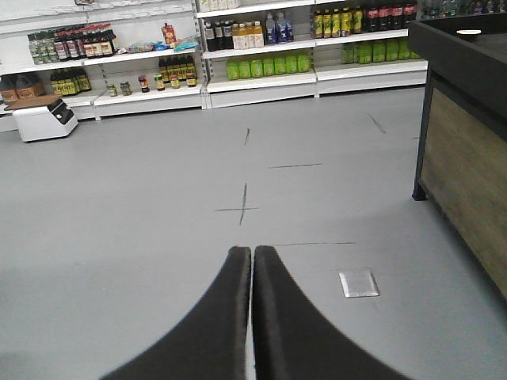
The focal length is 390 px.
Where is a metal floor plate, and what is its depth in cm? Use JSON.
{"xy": [358, 282], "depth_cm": 138.9}
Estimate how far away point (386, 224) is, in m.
1.659
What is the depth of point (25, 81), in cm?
345.8
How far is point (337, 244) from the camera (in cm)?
158.2
